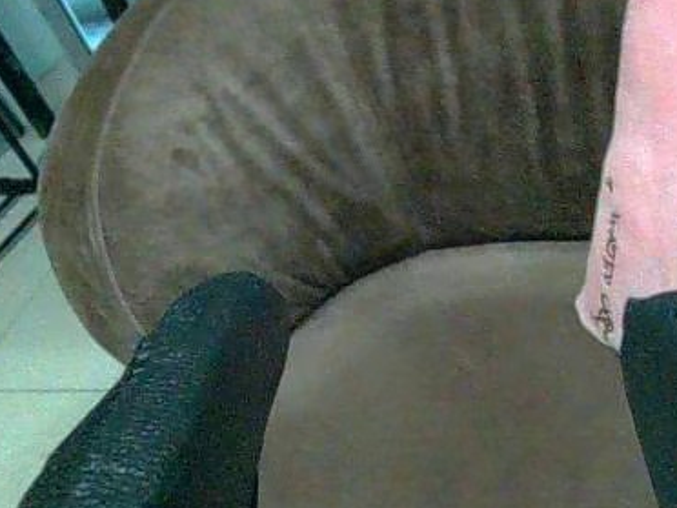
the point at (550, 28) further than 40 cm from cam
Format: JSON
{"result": true}
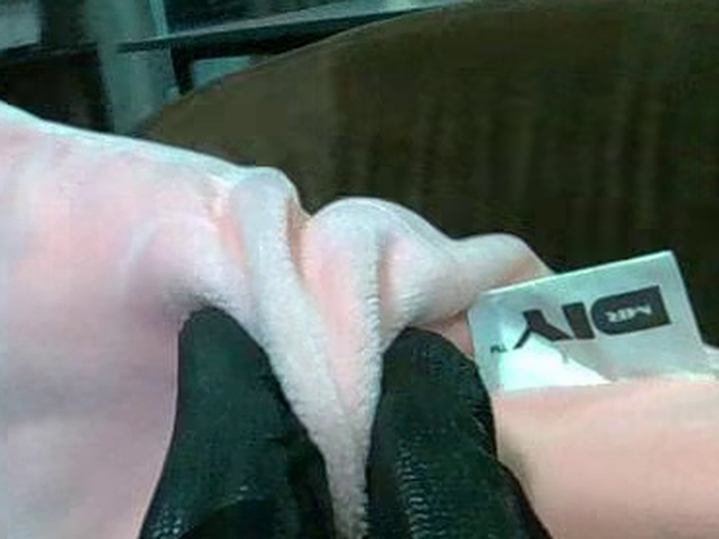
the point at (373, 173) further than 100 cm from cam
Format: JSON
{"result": false}
